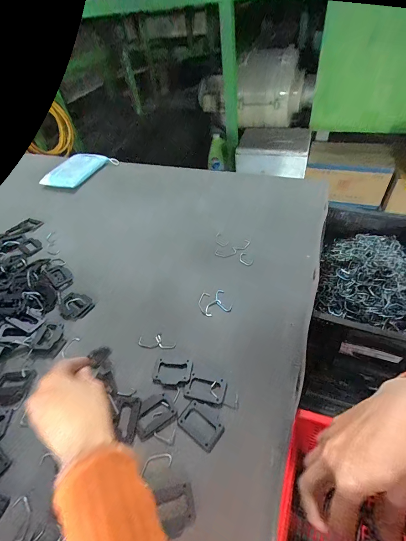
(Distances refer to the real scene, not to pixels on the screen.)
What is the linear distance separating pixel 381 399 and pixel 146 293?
36.8 centimetres

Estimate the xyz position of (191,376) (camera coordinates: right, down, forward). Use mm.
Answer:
(-15, 141, 377)

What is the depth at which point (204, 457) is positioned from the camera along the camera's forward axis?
316 millimetres

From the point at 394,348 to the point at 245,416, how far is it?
30.1 cm

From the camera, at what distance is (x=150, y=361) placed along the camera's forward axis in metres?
0.41

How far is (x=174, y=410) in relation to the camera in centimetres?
35.1

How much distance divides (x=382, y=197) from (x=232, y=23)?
137.2 cm

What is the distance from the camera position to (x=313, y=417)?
0.36 metres

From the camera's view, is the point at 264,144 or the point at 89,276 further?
the point at 264,144

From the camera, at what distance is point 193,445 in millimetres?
324

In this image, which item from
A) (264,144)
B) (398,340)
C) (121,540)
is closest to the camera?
(121,540)

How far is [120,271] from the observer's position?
0.52 m

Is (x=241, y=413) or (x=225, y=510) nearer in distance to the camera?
(x=225, y=510)

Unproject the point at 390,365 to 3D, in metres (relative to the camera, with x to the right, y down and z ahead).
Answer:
(0.351, 0.178, 0.527)

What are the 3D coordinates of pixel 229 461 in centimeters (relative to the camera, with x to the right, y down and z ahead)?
(3.0, 21.2, 31.1)

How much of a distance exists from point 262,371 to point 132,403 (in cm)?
17.7

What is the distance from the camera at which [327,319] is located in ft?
1.57

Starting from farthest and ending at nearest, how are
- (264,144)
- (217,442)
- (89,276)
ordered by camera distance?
(264,144) > (89,276) > (217,442)

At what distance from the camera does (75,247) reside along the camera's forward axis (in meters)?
0.60

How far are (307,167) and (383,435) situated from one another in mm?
1632

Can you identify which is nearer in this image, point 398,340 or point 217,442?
point 217,442

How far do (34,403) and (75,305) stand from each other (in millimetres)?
236

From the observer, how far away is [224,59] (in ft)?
4.17
